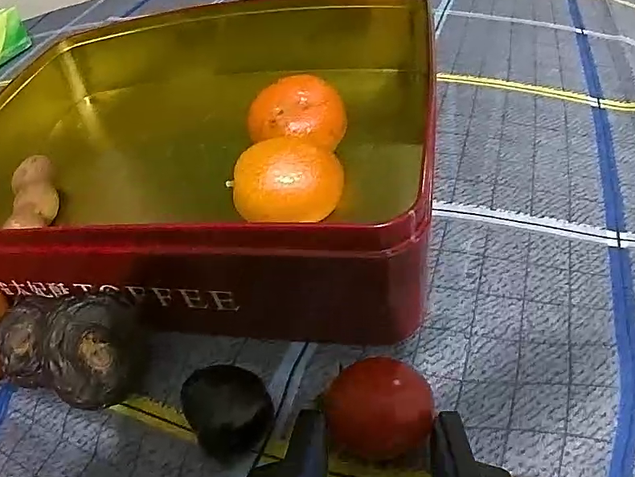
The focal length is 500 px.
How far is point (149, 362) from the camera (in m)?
0.15
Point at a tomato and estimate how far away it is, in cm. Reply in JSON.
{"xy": [378, 405], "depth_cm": 11.6}
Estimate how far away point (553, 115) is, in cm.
23.4
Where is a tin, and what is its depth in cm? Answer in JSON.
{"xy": [220, 292], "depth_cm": 14.1}
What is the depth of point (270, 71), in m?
0.26
